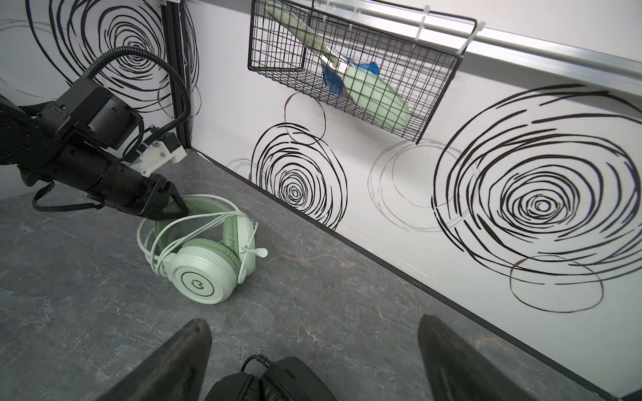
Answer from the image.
Suppose someone stood far beyond both objects, looking straight back toward the camera. Which would be nearer to them, the headband at pixel column 208, row 205 or the black earcup at pixel column 271, row 381?

the headband

If pixel rows were numbered from the bottom of the photo upward, which of the headband at pixel column 208, row 205 or the black earcup at pixel column 271, row 381 would sit on a higher-numbered row?

the headband

Which direction, left or right, would the black earcup at pixel column 271, row 381 travel in this view if relocated farther from the gripper on the same side?

left

